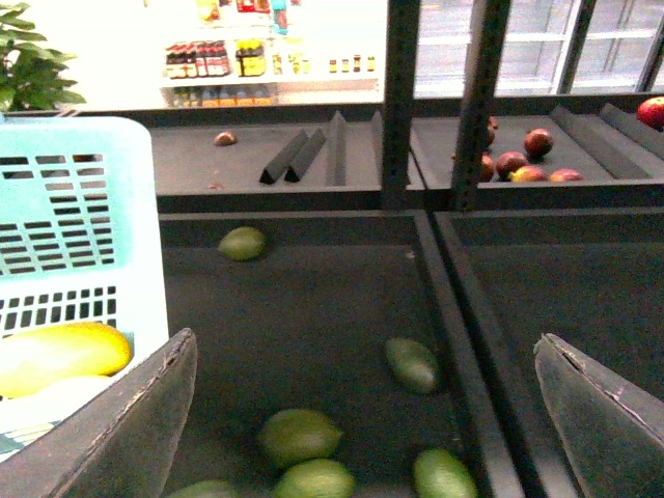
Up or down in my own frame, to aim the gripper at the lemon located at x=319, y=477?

down

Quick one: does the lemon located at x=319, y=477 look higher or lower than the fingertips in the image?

lower

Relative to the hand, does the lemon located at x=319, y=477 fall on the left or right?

left

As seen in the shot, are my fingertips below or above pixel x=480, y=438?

above

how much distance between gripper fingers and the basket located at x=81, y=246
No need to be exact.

roughly 44 cm

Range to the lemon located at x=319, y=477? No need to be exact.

roughly 42 cm

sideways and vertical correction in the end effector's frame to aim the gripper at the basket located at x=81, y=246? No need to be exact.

28 cm to the left, then 14 cm down

